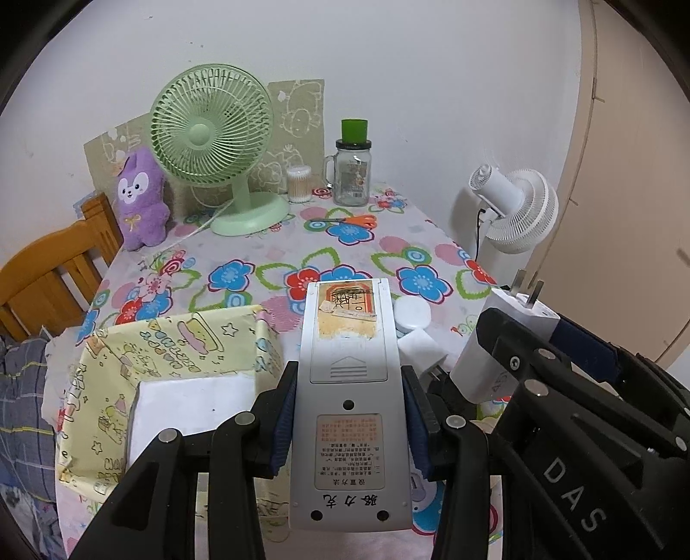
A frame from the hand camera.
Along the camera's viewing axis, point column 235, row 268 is 39.1 cm out.
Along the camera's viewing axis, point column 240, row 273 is 38.0 cm out.
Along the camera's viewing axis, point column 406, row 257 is 41.1 cm out.
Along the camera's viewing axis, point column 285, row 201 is 53.0 cm out.
